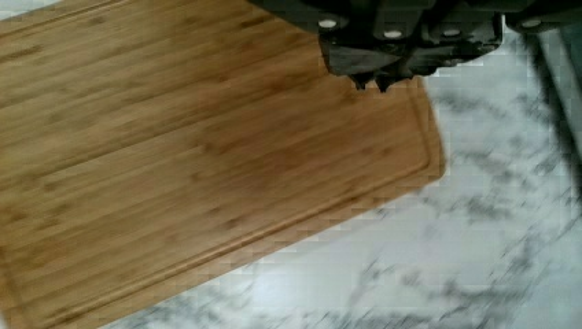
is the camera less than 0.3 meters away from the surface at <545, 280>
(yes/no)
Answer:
No.
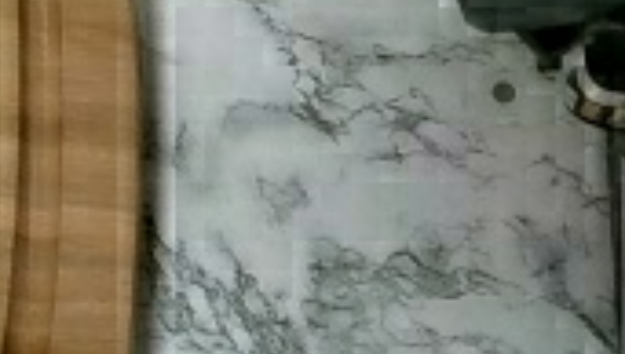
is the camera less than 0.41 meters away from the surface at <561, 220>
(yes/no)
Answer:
Yes.
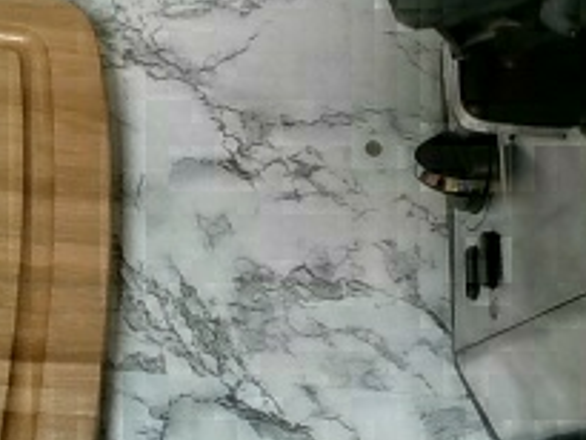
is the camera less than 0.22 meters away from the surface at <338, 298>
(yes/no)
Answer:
No.
